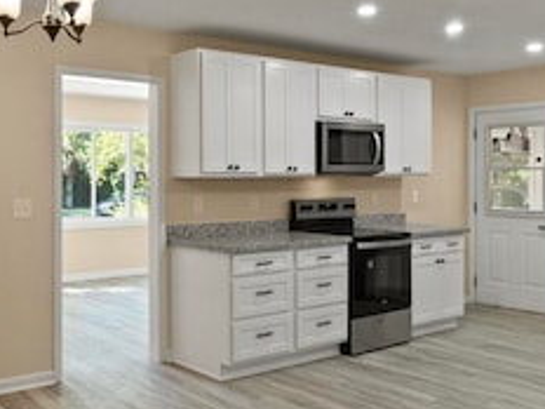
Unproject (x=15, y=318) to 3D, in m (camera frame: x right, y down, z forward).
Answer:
(-1.66, 0.74, 4.09)

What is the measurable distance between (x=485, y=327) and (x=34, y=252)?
4205 millimetres

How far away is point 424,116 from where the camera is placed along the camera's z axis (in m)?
6.68

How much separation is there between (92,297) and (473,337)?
149 inches

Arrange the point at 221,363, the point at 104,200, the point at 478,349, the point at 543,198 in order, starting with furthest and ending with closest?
1. the point at 104,200
2. the point at 543,198
3. the point at 478,349
4. the point at 221,363

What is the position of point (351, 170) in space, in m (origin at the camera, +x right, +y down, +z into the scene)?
(0.61, -0.30, 5.91)

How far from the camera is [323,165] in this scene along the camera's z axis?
5663mm

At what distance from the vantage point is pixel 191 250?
189 inches

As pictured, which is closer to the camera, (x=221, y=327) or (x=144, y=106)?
(x=221, y=327)

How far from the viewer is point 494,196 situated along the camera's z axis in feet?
25.3

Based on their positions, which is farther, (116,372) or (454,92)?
(454,92)

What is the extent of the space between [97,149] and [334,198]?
3.72 meters

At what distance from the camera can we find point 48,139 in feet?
13.7

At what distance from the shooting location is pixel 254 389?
4465 millimetres

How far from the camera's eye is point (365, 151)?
6.07 meters

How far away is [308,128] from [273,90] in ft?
1.60

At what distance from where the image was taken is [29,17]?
4.07m

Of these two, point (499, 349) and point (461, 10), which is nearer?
point (461, 10)

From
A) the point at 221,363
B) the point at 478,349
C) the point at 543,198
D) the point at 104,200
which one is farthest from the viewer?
the point at 104,200

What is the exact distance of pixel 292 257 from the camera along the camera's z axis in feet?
16.3

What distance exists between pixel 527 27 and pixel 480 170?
274 cm

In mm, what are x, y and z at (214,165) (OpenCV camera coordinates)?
(-439, -284, 4805)

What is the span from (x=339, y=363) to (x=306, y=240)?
3.03 ft
